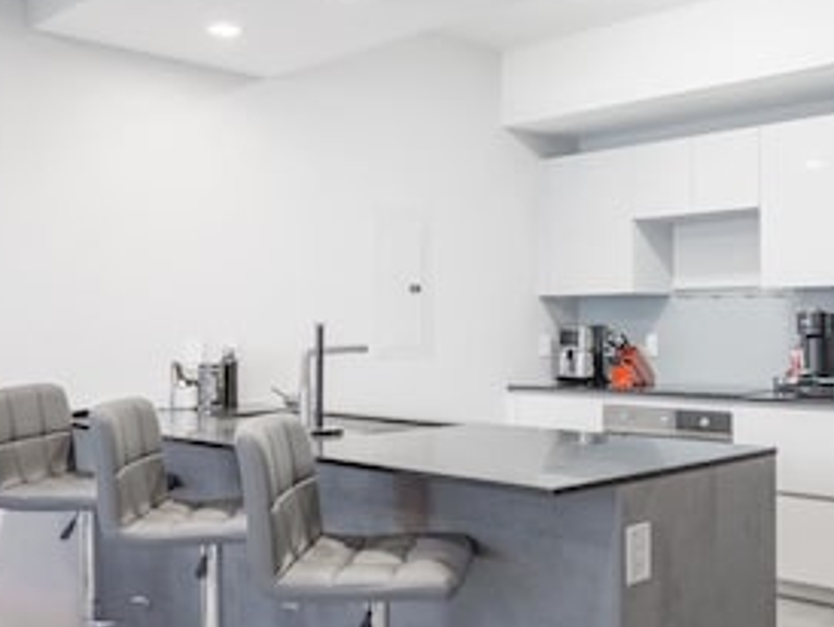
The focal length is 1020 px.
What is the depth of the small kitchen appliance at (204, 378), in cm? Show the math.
Edges: (170, 382), (239, 382)
Real size ≈ 27.9 cm
Size in pixels = 239 - 170 = 69 px
Depth = focal length × real size / size in pixels = 1020 × 27.9 / 69 = 412.4 cm
